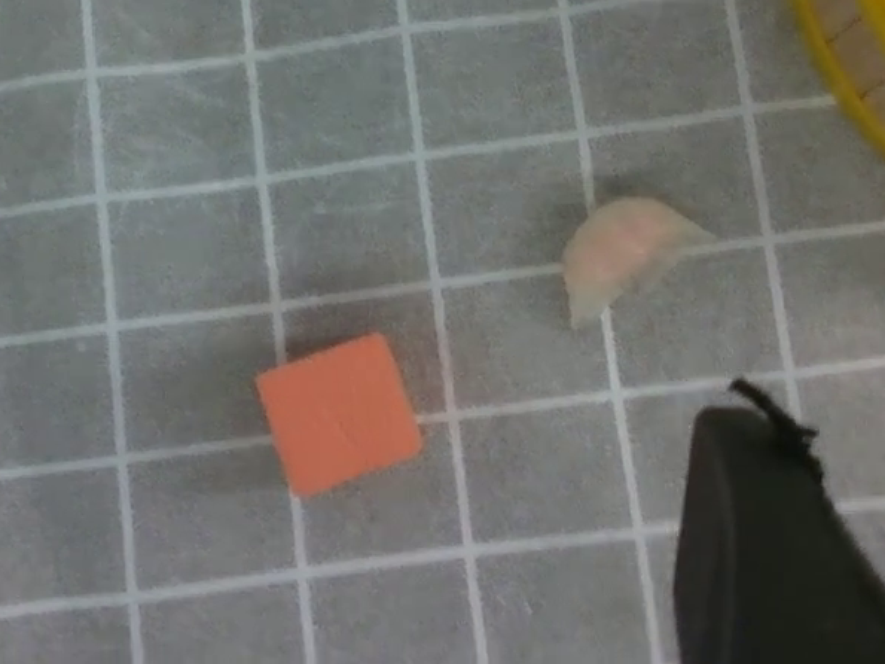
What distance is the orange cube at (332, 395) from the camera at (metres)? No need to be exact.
about 0.36 m
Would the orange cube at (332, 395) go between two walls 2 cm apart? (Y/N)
N
